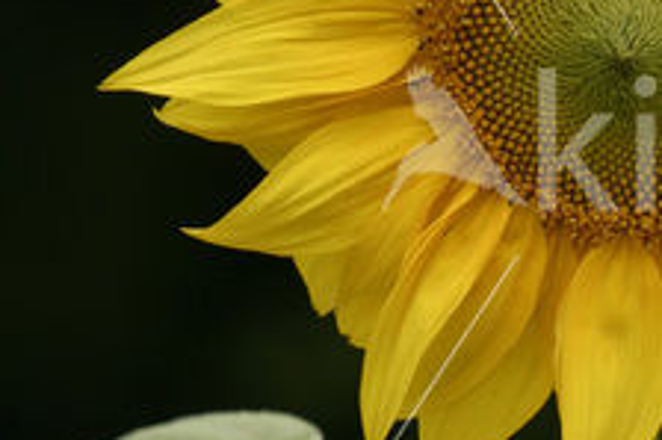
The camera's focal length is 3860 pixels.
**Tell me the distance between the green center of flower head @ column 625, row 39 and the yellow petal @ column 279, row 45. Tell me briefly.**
Roughly 6.4 centimetres.

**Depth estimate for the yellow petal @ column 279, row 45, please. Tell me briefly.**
Roughly 71.7 centimetres from the viewpoint.

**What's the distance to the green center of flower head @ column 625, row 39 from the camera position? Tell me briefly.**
72.1 centimetres from the camera.

